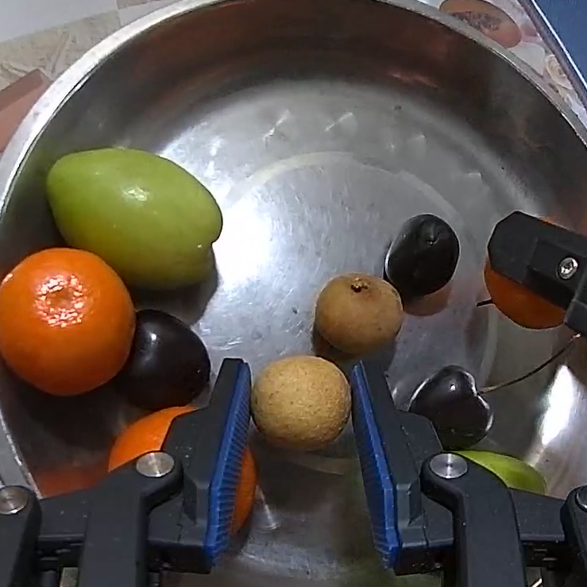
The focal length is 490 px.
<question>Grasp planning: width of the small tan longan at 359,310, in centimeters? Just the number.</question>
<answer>3</answer>
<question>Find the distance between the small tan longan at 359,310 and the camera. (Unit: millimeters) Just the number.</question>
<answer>141</answer>
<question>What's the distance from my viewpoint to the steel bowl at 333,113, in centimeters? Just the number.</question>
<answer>19</answer>
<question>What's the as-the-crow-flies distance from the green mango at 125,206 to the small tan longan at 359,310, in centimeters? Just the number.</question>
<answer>7</answer>
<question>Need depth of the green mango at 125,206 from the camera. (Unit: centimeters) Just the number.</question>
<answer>13</answer>
